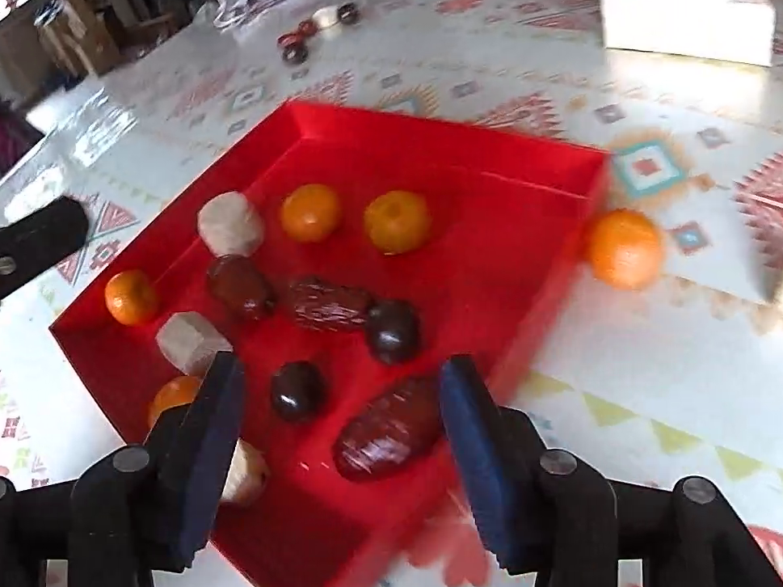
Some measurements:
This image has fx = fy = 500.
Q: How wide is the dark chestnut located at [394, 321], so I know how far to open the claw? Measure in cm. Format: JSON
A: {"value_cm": 2.2}
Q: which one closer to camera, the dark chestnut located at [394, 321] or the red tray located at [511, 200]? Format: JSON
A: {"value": "dark chestnut"}
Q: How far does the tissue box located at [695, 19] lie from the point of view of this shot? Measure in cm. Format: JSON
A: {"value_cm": 26.9}
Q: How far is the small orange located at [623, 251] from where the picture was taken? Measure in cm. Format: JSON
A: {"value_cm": 18.5}
